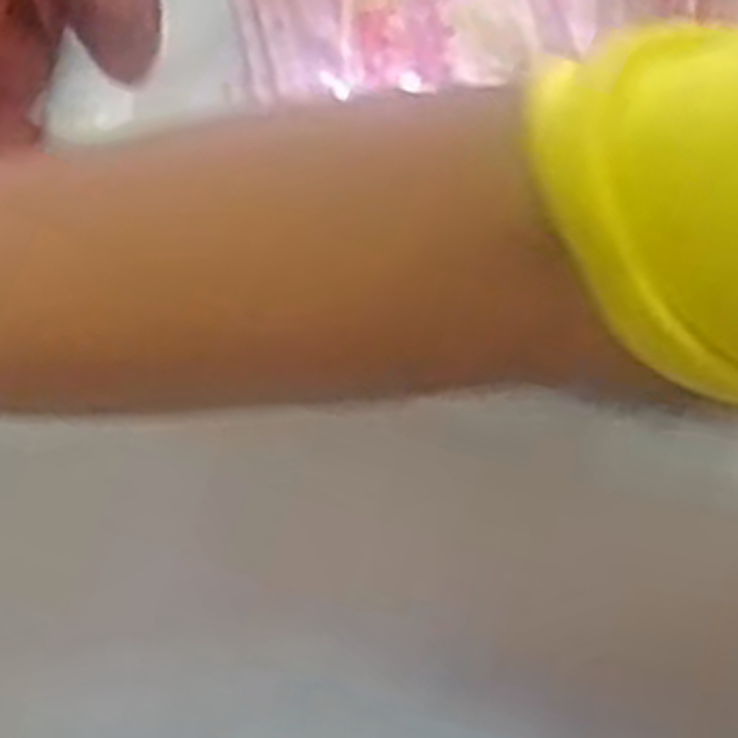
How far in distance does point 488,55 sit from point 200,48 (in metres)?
0.105

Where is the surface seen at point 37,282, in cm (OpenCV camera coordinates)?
(-6.7, -1.8, 33.4)

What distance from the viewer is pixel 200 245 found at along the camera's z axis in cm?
34.5

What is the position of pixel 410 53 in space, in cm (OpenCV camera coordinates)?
(1.5, -11.7, 60.4)

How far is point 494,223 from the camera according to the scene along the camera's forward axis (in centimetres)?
35.1

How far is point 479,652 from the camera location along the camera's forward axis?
21.20 inches

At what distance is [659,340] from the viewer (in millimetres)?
344

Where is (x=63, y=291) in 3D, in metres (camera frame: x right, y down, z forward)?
(-0.062, -0.016, 0.337)

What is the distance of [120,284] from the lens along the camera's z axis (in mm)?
342

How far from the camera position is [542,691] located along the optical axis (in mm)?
530

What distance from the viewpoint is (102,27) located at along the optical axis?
58.4 centimetres

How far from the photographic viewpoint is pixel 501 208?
0.350 m

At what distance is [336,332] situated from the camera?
1.168 ft
